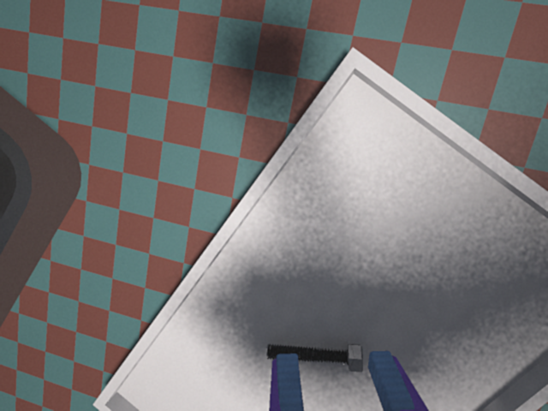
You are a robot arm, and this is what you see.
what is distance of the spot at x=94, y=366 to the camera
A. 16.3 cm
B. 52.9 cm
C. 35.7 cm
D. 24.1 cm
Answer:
A
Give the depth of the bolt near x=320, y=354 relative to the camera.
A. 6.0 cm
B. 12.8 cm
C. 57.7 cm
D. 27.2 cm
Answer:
B
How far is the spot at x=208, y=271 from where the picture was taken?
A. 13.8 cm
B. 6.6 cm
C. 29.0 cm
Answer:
A
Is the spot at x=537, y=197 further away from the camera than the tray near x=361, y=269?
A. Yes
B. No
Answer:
B
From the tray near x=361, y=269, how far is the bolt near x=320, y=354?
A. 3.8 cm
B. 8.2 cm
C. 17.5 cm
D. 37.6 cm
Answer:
A
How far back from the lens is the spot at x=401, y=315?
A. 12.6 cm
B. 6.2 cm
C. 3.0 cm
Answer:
A
